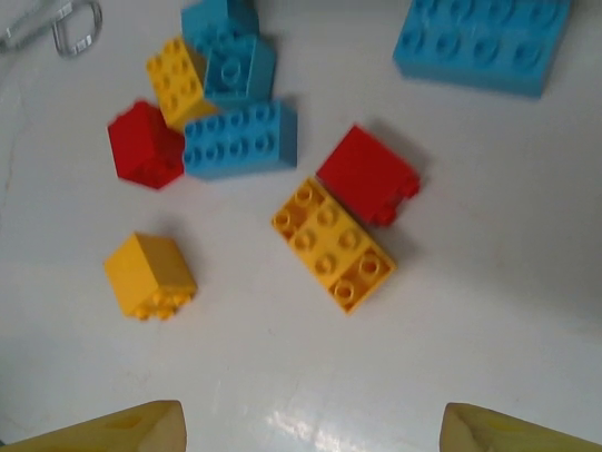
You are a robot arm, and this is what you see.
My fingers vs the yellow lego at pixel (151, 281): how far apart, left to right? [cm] Roughly 8.7 centimeters left.
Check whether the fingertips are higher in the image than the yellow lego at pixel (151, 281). No.
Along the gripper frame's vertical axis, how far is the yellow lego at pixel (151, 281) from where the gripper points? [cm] The TCP, moving up or down in the gripper frame to center on the yellow lego at pixel (151, 281), needs to go 4.1 centimeters down.
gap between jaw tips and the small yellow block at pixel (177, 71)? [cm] Roughly 23.1 centimeters.
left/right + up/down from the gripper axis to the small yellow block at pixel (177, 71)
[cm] Move the gripper 7.9 centimeters left and 6.0 centimeters up.
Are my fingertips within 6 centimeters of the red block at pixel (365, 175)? no
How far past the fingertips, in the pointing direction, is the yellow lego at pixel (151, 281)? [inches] 5.5 inches along the approach axis.
